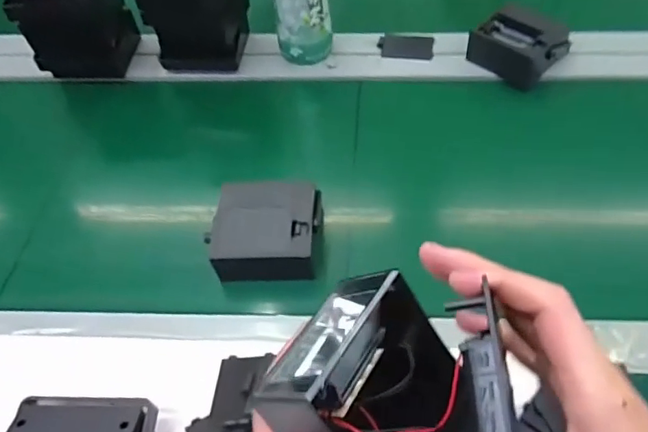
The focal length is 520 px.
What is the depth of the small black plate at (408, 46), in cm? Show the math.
Endpoints: (376, 45), (433, 48)
Physical span: about 6.9 cm
Apparent span = sqrt((433 - 376)^2 + (48 - 45)^2) = 57 px
Depth = focal length * physical span / apparent span = 520 * 6.9 / 57 = 62.9 cm
